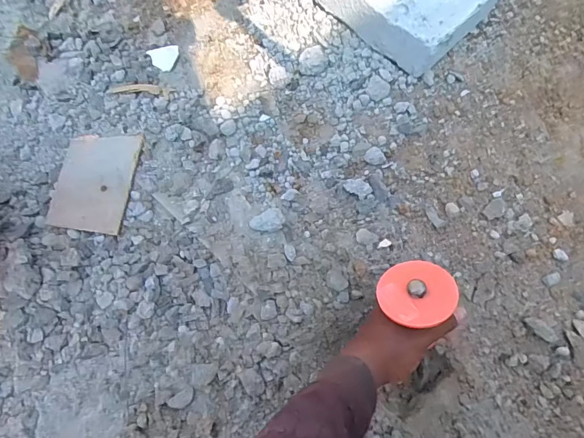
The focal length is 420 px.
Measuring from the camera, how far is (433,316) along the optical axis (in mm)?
405

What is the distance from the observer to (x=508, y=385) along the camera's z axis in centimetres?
52.6

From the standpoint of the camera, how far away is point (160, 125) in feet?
2.120

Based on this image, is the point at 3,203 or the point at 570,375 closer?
the point at 570,375

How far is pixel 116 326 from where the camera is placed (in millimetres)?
544

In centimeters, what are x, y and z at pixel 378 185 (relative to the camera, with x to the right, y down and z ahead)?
(12.2, -4.8, 59.2)

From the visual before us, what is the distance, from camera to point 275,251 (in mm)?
583

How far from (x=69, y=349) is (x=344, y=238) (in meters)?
0.389

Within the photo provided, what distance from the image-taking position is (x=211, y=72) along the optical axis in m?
0.659

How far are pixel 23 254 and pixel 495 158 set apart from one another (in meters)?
0.661

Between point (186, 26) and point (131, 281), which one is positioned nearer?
point (131, 281)

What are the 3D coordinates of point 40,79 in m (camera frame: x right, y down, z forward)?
(-0.408, -0.227, 0.677)

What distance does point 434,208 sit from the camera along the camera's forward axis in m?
0.584

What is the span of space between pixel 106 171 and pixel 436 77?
50.6cm

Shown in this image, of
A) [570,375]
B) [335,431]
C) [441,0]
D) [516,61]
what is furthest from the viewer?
[516,61]

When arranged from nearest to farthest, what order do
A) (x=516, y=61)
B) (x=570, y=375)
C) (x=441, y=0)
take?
1. (x=570, y=375)
2. (x=441, y=0)
3. (x=516, y=61)

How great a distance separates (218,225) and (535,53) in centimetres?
55.6

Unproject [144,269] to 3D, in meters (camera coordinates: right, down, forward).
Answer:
(-0.203, 0.069, 0.574)

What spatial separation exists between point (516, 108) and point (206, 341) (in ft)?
1.806

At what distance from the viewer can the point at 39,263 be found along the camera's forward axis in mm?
562

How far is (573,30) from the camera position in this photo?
0.674 m

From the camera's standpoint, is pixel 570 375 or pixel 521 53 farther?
pixel 521 53

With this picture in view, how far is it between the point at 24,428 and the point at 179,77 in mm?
526
